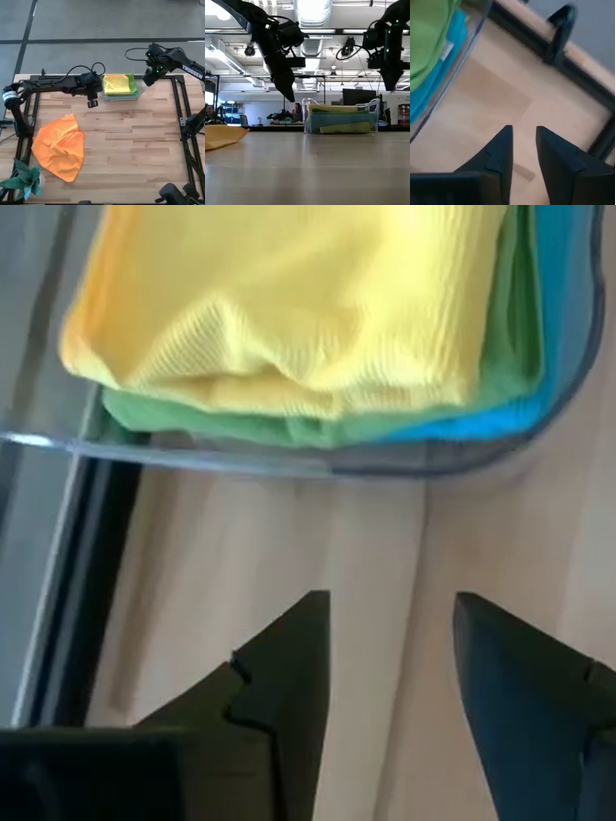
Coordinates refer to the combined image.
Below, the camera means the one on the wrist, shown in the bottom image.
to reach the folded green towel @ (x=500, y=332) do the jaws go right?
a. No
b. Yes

b

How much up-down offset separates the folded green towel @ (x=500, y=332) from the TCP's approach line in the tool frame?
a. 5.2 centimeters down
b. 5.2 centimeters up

b

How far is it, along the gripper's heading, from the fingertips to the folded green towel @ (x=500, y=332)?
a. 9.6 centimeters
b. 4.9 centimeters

b

